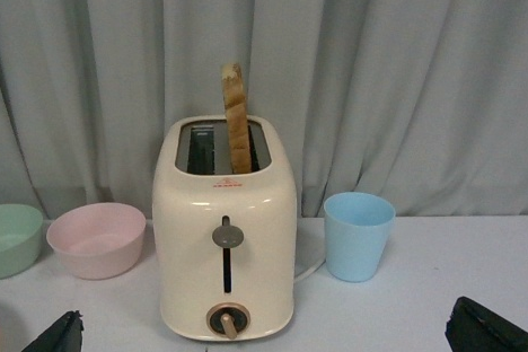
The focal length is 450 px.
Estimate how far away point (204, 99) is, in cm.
52.4
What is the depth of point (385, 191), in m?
0.604
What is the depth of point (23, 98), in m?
0.535
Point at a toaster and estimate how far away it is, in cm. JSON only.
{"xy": [226, 225], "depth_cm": 35.7}
